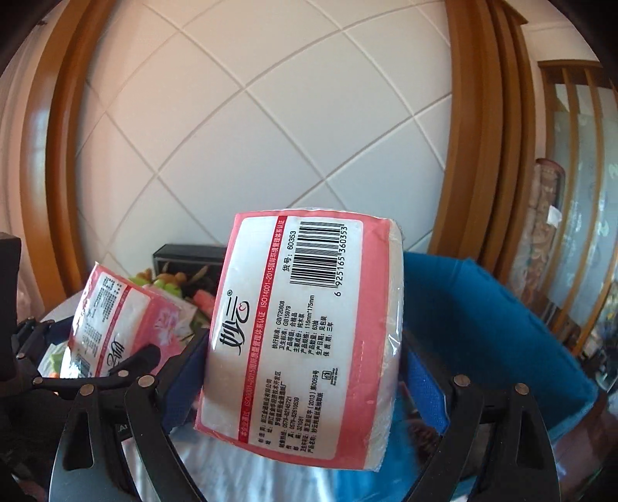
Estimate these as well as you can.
From the lens, point column 499, row 342 is about 16 inches away.
Measured from the camera, the farther of point column 179, row 443 and point column 425, row 210 is point column 425, row 210.
